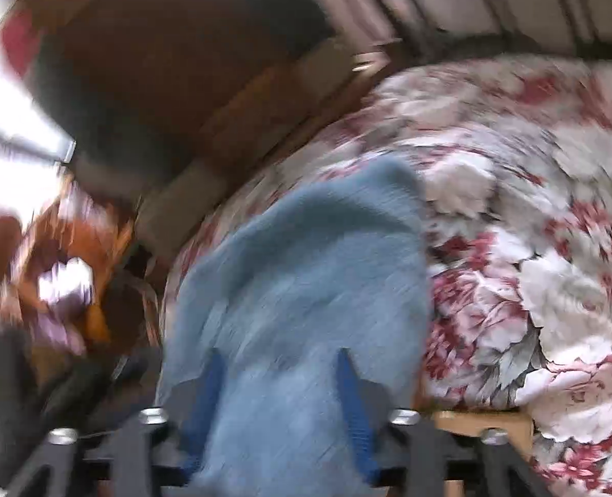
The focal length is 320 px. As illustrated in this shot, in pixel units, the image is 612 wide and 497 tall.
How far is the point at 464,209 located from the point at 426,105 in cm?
20.0

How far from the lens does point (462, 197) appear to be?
267mm

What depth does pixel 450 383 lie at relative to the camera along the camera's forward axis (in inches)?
7.90

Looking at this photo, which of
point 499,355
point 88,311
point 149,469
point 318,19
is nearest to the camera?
point 149,469

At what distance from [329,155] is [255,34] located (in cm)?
24.1

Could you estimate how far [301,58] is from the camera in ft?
1.565

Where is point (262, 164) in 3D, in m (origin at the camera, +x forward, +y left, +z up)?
(0.514, 0.071, 0.141)

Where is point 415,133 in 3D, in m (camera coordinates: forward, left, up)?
(0.365, -0.139, 0.147)

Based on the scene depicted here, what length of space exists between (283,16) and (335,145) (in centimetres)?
25.4

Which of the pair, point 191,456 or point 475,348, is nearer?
point 191,456

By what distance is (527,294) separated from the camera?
0.660 feet

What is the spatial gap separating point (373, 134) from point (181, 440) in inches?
16.57

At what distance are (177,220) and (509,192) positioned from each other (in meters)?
0.480

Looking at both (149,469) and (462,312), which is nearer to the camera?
(149,469)

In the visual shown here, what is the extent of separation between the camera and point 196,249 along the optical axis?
0.455 m

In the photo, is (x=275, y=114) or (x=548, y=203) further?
(x=275, y=114)

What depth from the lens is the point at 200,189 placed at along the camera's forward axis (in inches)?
20.39

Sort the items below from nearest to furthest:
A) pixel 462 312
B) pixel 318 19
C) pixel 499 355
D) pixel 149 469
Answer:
pixel 149 469, pixel 499 355, pixel 462 312, pixel 318 19

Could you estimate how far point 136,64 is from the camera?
0.348 metres

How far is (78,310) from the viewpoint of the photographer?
0.678 m

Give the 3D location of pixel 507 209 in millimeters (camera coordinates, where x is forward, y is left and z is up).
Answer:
(238, -179, 38)

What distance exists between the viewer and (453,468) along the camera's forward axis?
57 mm

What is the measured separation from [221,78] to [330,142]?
20.0cm
